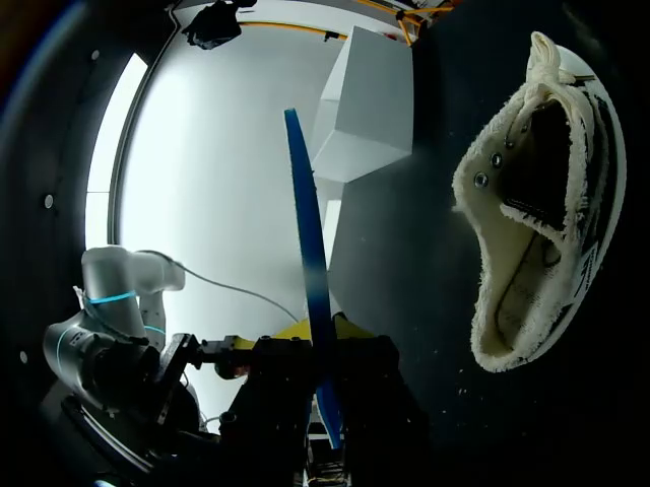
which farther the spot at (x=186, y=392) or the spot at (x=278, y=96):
spot at (x=278, y=96)
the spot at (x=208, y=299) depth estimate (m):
1.52
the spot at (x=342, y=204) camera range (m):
0.71
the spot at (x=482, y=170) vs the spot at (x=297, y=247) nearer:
spot at (x=482, y=170)
